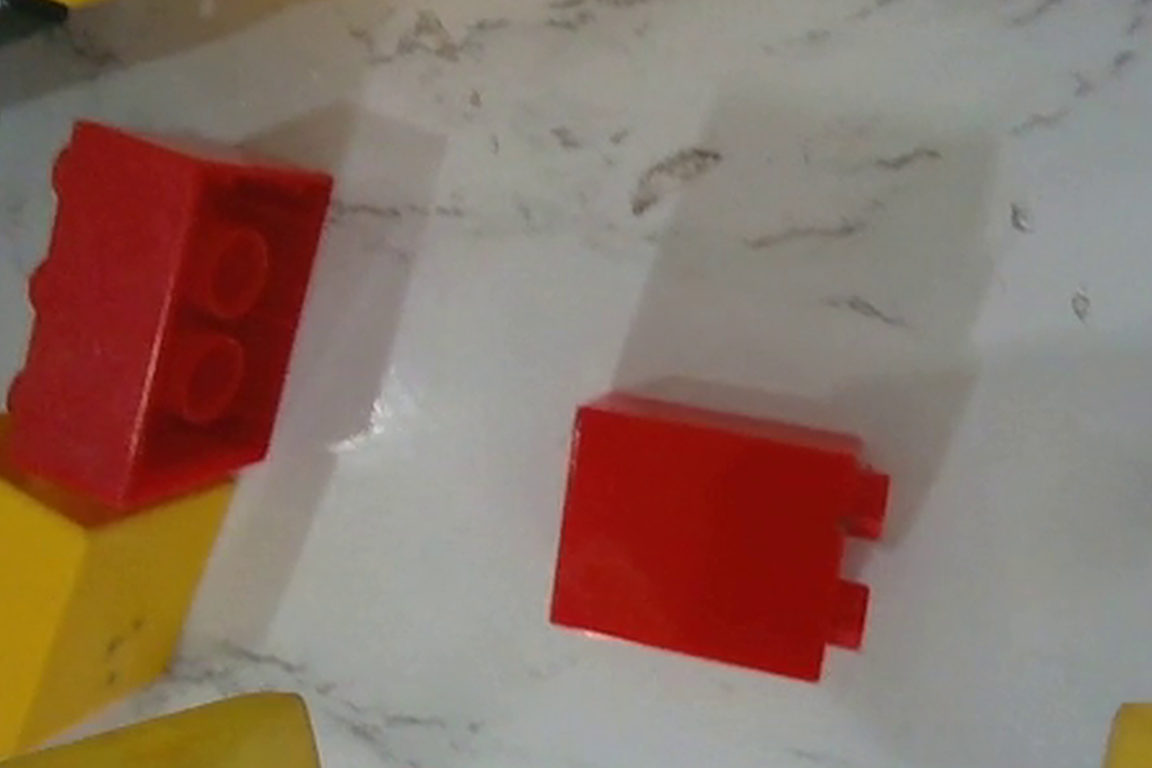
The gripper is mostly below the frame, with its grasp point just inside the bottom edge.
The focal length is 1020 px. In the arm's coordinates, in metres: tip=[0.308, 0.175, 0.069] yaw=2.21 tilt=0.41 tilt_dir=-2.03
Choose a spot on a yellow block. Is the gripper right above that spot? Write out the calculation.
Yellow block: pixel (35, 603)
Going straight down, the gripper lands at: (778, 610)
Offset right in the picture ≈ -0.100 m
Offset up in the picture ≈ 0.001 m
Picture right, in the arm's axes = (cos(yaw), sin(yaw)) = (cos(2.21), sin(2.21)) = (-0.597, 0.803)
Picture up, in the arm's axes = (-sin(yaw), cos(yaw)) = (-0.803, -0.597)
Move = offset right × picture right + offset up × picture up = -0.100 × (-0.597, 0.803) + 0.001 × (-0.803, -0.597) = (0.059, -0.081) m
Target = tip + move = (0.308, 0.175) + (0.059, -0.081) = (0.367, 0.094) m
Length of the move = √(0.059² + (-0.081)²) = 0.100 m
Lined up (within 0.02 m)? 0.100 ≥ 0.02, so no
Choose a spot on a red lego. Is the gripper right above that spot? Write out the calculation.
Red lego: pixel (709, 520)
Going straight down, the gripper lands at: (778, 610)
Offset right in the picture ≈ -0.010 m
Offset up in the picture ≈ 0.012 m
Picture right, in the arm's axes = (cos(yaw), sin(yaw)) = (cos(2.21), sin(2.21)) = (-0.597, 0.803)
Picture up, in the arm's axes = (-sin(yaw), cos(yaw)) = (-0.803, -0.597)
Move = offset right × picture right + offset up × picture up = -0.010 × (-0.597, 0.803) + 0.012 × (-0.803, -0.597) = (-0.004, -0.015) m
Target = tip + move = (0.308, 0.175) + (-0.004, -0.015) = (0.304, 0.160) m
Length of the move = √((-0.004)² + (-0.015)²) = 0.016 m
Lined up (within 0.02 m)? 0.016 < 0.02, so yes
